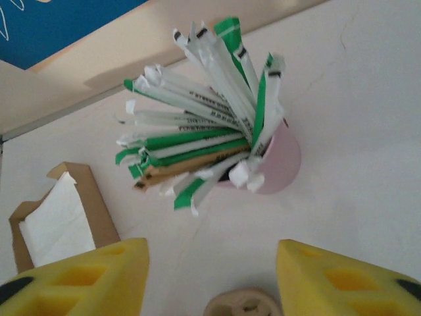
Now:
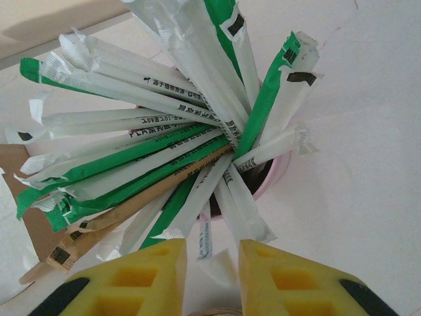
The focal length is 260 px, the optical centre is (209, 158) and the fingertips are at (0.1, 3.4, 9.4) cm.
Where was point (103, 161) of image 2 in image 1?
[164, 140]
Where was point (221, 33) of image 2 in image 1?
[234, 58]
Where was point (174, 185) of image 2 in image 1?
[207, 163]
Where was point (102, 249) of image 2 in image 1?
[162, 189]
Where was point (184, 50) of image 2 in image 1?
[214, 67]
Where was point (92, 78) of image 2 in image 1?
[160, 90]
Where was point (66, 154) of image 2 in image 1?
[143, 132]
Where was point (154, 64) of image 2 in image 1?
[196, 83]
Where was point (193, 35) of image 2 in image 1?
[218, 58]
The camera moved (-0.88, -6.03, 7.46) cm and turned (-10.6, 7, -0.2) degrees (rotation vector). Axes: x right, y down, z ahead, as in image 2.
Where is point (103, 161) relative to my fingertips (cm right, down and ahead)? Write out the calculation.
In image 1: (164, 140)
Lens distortion: small
Corrected for the turn = (164, 140) rotated by (10.6, -7, 0.2) degrees = (128, 89)
Shift in y = 89 − 161 = -72 px
Pixels from centre = 89 − 158 = -69 px
Depth = (focal length × move down − pixels from centre × move ahead) ÷ shift = (260 × (-6.03) − (-69) × 7.46) ÷ (-72) = (-1567.8 − (-514.74)) ÷ (-72) = -1053.06 ÷ (-72) = 14.6 cm
Right of the camera = (x − centre x) × depth ÷ focal length = (103 − 209) × 14.6 ÷ 260 = -6.0 cm
Down from the camera = (y − centre y) × depth ÷ focal length = (161 − 158) × 14.6 ÷ 260 = 0.2 cm
Offset = (right, down, depth) − fingertips = (-6.0, 0.2, 14.6) − (0.1, 3.4, 9.4) = (-6.1, -3.2, 5.2) cm
Would the fingertips close on that exact spot? no
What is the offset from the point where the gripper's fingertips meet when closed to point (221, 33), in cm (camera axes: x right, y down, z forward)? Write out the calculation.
In image 1: (234, 58)
Lens distortion: small
Corrected for the turn = (234, 58) rotated by (10.6, -7, 0.2) degrees = (203, -2)
Shift in y = -2 − 33 = -35 px
Pixels from centre = -2 − 158 = -160 px
Depth = (focal length × move down − pixels from centre × move ahead) ÷ shift = (260 × (-6.03) − (-160) × 7.46) ÷ (-35) = (-1567.8 − (-1193.6)) ÷ (-35) = -374.2 ÷ (-35) = 10.7 cm
Right of the camera = (x − centre x) × depth ÷ focal length = (221 − 209) × 10.7 ÷ 260 = 0.5 cm
Down from the camera = (y − centre y) × depth ÷ focal length = (33 − 158) × 10.7 ÷ 260 = -5.1 cm
Offset = (right, down, depth) − fingertips = (0.5, -5.1, 10.7) − (0.1, 3.4, 9.4) = (0.4, -8.5, 1.3) cm
Would the fingertips close on that exact spot? no
